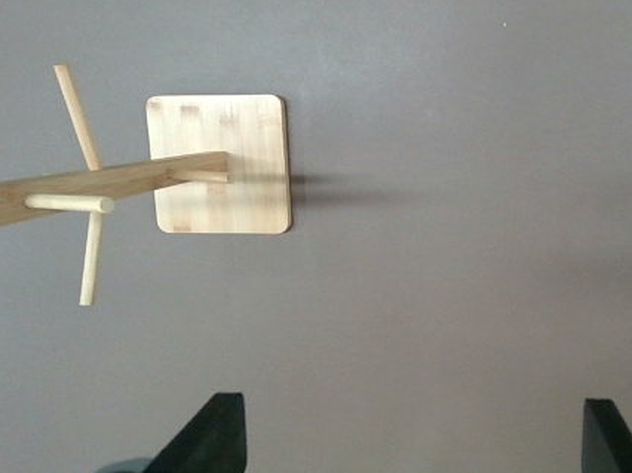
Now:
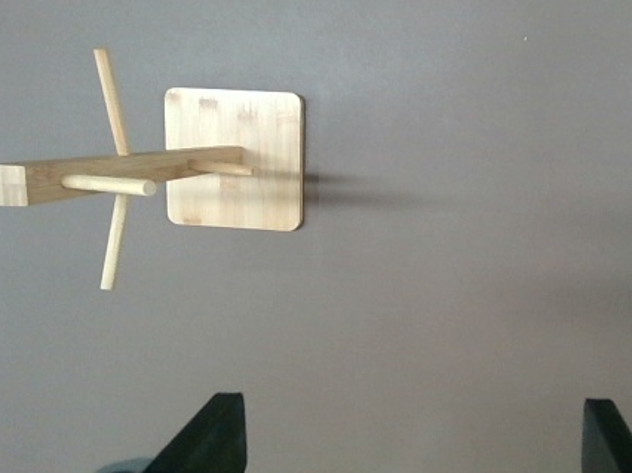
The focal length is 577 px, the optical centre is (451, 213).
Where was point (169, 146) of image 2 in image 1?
[154, 155]
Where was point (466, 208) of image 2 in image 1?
[455, 201]
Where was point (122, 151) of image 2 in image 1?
[93, 166]
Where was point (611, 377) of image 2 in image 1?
[619, 361]
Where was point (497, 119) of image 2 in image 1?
[481, 109]
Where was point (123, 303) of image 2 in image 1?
[120, 313]
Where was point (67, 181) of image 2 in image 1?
[29, 201]
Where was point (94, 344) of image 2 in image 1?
[95, 355]
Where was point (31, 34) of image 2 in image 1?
[11, 51]
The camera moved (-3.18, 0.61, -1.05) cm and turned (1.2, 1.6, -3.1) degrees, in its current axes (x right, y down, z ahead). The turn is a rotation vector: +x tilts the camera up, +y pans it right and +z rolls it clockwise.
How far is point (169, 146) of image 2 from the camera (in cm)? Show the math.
In image 1: (154, 155)
Lens distortion: small
Corrected for the turn = (154, 155) rotated by (-1.2, -1.6, 3.1) degrees = (137, 150)
Disparity in x = 137 - 169 = -32 px
Pixels from centre = 137 - 451 = -314 px
Depth = (focal length * move right - pixels from centre * move ahead) / disparity = (577 * (-3.18) - (-314) * (-1.05)) / (-32) = (-1834.86 - 329.7) / (-32) = -2164.56 / (-32) = 67.6 cm
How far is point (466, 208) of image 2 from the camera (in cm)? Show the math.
In image 1: (455, 201)
Lens distortion: small
Corrected for the turn = (455, 201) rotated by (-1.2, -1.6, 3.1) degrees = (439, 213)
Disparity in x = 439 - 466 = -27 px
Pixels from centre = 439 - 451 = -12 px
Depth = (focal length * move right - pixels from centre * move ahead) / disparity = (577 * (-3.18) - (-12) * (-1.05)) / (-27) = (-1834.86 - 12.6) / (-27) = -1847.46 / (-27) = 68.4 cm
